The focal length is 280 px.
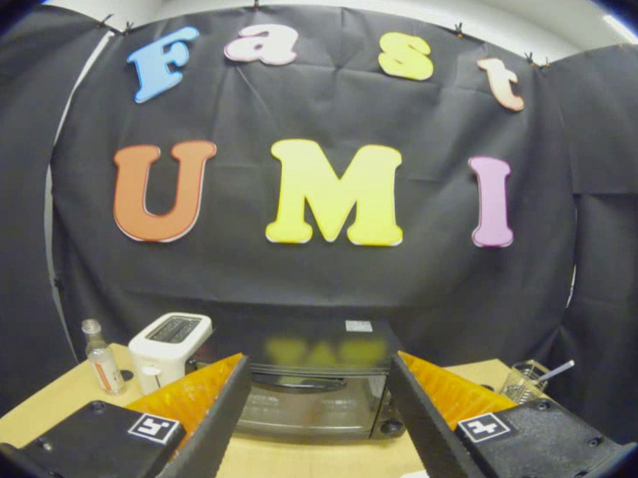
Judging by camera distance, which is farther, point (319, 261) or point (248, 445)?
point (319, 261)

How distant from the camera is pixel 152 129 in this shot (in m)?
0.65

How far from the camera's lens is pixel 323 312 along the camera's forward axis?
0.68 metres

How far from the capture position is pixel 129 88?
623 mm

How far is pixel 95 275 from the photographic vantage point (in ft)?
2.03

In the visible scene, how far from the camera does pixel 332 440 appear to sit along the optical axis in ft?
1.10

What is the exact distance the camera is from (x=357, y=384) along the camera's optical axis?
12.67 inches

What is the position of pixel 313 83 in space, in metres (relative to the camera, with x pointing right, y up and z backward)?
(-0.017, 0.521, -0.696)

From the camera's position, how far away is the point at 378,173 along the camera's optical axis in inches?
28.03

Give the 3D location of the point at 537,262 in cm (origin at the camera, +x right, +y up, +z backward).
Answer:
(73.1, -8.1, -71.8)

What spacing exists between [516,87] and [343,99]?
0.76m

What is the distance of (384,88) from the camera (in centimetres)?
71.4

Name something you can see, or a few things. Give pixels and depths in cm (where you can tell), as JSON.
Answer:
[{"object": "toaster oven", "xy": [310, 384], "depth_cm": 31.4}, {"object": "glass", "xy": [524, 380]}, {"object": "small bottle", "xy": [103, 361], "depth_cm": 37.2}, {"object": "white toaster", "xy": [168, 348], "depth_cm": 40.2}]

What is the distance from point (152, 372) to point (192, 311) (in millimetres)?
302

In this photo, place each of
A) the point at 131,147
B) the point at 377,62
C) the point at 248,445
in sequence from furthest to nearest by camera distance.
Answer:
the point at 377,62
the point at 131,147
the point at 248,445

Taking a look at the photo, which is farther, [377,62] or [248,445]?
[377,62]

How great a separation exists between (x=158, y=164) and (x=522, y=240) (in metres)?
1.11

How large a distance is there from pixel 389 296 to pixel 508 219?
0.47 m
